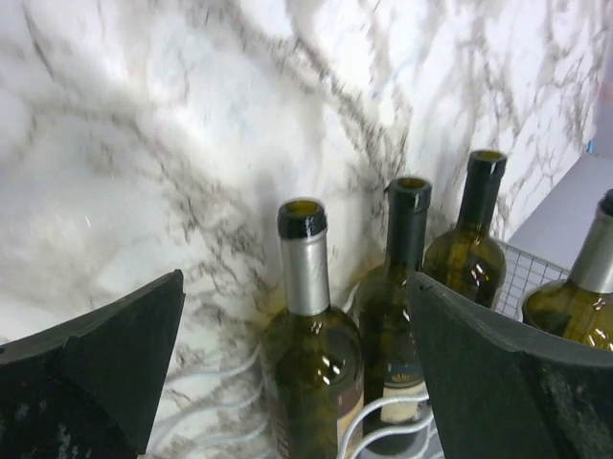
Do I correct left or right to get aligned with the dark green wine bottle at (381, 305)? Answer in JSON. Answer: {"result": "right"}
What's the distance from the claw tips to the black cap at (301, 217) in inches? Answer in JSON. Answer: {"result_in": 2.5}
